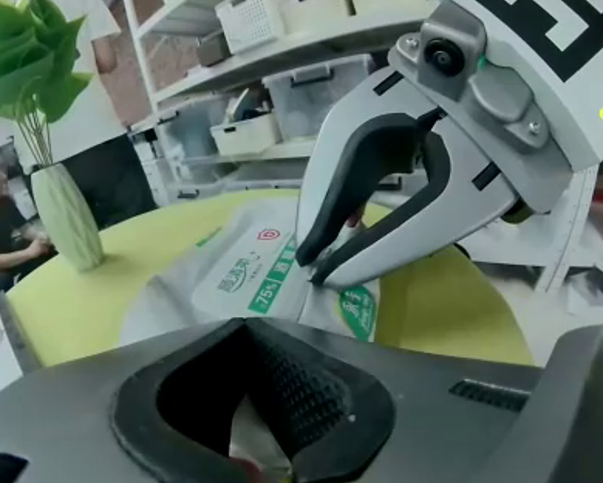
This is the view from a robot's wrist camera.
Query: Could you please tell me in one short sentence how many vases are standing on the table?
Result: There is one vase on the table.
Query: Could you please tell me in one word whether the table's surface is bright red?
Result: No
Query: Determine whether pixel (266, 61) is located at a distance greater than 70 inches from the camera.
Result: No
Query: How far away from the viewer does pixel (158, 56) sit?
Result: That's 59.0 inches.
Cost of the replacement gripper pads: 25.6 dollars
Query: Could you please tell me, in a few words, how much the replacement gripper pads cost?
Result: 25.6 dollars
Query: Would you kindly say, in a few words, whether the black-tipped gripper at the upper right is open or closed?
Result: Closed at the tips
